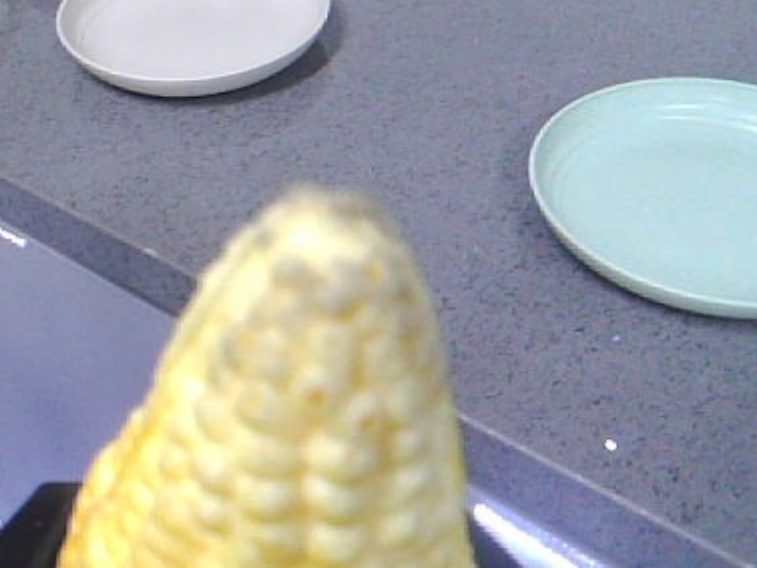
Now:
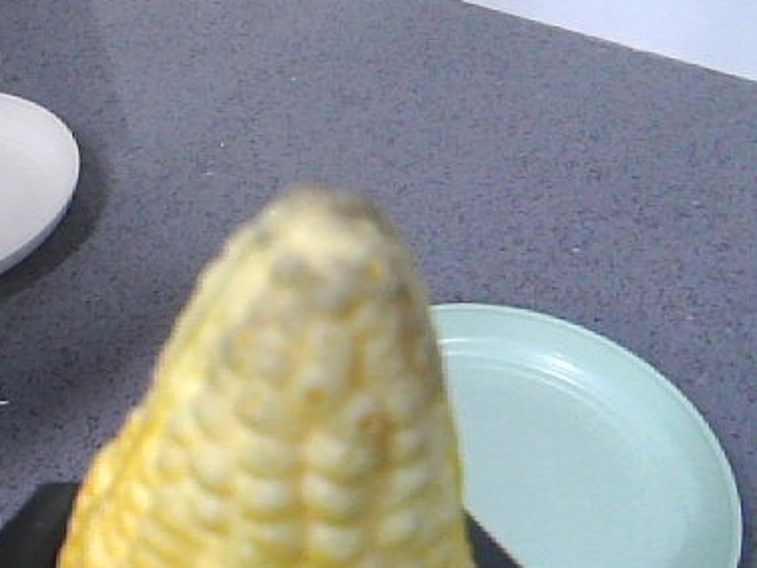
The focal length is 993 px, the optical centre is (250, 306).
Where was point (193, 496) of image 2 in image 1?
moved
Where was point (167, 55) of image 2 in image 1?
out of view
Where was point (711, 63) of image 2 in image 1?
out of view
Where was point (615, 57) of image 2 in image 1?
out of view
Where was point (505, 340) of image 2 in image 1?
[714, 105]
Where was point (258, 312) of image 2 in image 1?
moved
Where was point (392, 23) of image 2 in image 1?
out of view
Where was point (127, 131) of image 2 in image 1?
out of view
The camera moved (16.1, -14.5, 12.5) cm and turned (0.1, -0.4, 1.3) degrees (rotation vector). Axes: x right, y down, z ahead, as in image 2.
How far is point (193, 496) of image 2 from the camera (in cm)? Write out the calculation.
Same point in image 1: it moved, so can't triangulate
Depth by eye ≈ 7.7 cm
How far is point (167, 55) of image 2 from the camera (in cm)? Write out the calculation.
Same point in image 1: out of view, so can't triangulate
Depth by eye ≈ 74.2 cm
